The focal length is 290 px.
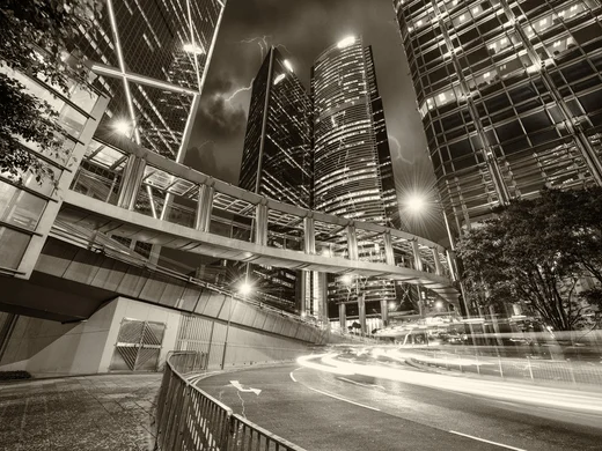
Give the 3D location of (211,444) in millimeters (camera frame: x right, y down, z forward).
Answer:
(-961, 2386, 3220)

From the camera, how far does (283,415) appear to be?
7795mm

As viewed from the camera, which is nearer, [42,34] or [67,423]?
[42,34]

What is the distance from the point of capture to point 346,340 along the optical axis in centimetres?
4975

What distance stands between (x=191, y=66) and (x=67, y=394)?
74055mm

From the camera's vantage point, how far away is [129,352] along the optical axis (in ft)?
60.9

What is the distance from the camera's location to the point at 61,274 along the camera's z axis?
53.6ft

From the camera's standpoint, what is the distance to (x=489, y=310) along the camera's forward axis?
2718 centimetres

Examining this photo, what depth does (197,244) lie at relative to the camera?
17.9m

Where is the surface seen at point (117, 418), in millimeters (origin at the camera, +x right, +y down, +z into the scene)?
(-4394, 4658, 7288)

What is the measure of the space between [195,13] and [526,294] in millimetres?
74860

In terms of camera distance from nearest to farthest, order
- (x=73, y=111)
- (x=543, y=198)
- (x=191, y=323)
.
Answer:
1. (x=73, y=111)
2. (x=543, y=198)
3. (x=191, y=323)

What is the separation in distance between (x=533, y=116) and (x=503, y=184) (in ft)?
29.7

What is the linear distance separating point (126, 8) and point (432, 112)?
50062 mm

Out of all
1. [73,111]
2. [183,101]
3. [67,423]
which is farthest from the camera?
[183,101]

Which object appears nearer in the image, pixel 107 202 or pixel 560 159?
pixel 107 202

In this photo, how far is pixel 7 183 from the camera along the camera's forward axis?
34.6ft

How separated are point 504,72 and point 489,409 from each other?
41702mm

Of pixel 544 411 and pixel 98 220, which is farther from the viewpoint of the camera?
pixel 98 220

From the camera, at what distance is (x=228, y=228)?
75.0ft

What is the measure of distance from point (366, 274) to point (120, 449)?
20.4m

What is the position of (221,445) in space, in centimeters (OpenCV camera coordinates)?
(-77, 219, 293)

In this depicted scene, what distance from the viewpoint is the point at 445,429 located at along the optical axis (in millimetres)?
6524
